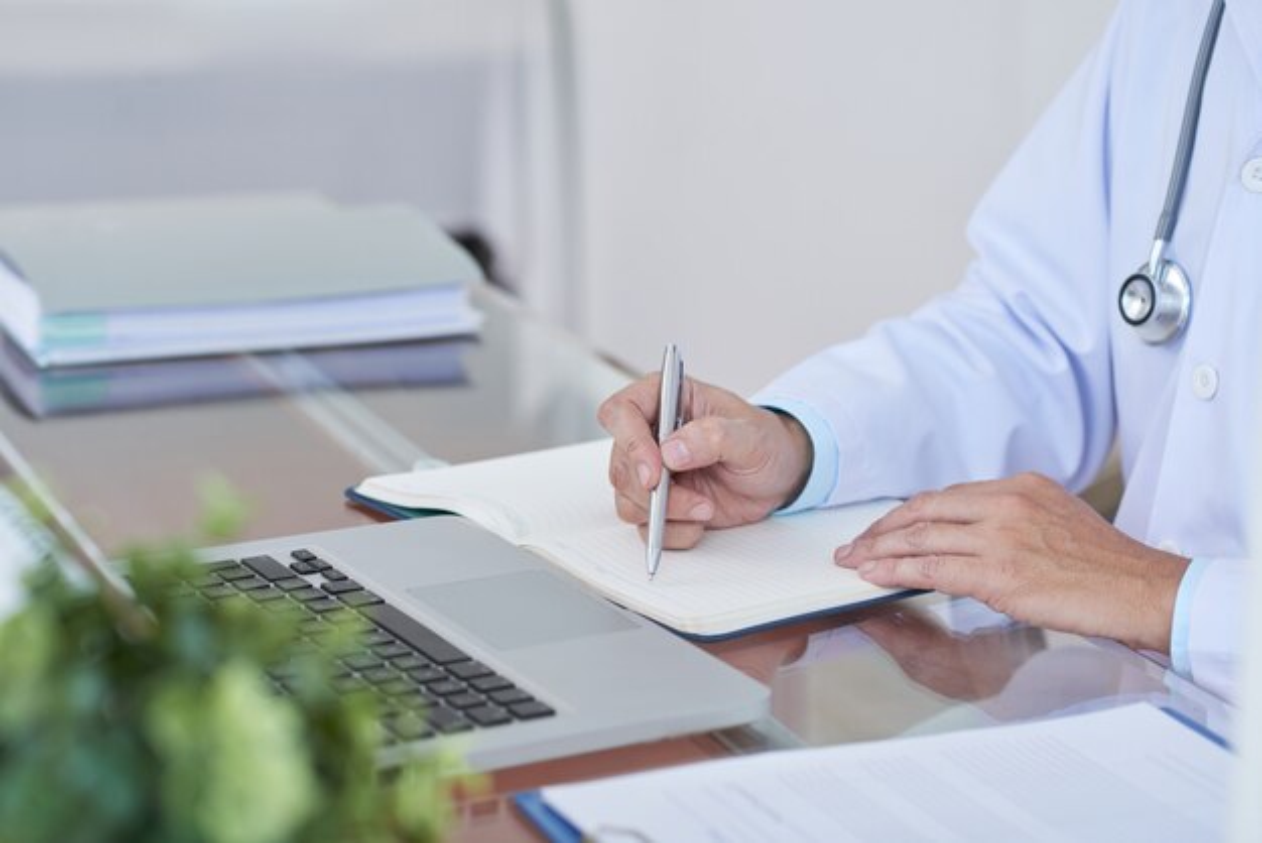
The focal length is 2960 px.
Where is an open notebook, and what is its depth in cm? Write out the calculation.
Position in the image: (617, 553)
Endpoints: (359, 485), (896, 593)
Apparent size = √((896 - 359)² + (593 - 485)²) = 548 px
Physical size ≈ 32.2 cm
Depth = focal length × physical size / apparent size = 2960 × 32.2 / 548 = 173.9 cm
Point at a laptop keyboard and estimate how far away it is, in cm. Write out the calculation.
Position in the image: (382, 654)
Endpoints: (216, 561), (551, 714)
Apparent size = √((551 - 216)² + (714 - 561)²) = 368 px
Physical size ≈ 18.7 cm
Depth = focal length × physical size / apparent size = 2960 × 18.7 / 368 = 150.4 cm
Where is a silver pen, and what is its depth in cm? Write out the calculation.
Position in the image: (662, 432)
Endpoints: (652, 577), (674, 343)
Apparent size = √((674 - 652)² + (577 - 343)²) = 235 px
Physical size ≈ 14.2 cm
Depth = focal length × physical size / apparent size = 2960 × 14.2 / 235 = 178.9 cm
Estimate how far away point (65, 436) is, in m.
1.950
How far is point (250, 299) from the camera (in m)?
2.216
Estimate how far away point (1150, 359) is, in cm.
200.7
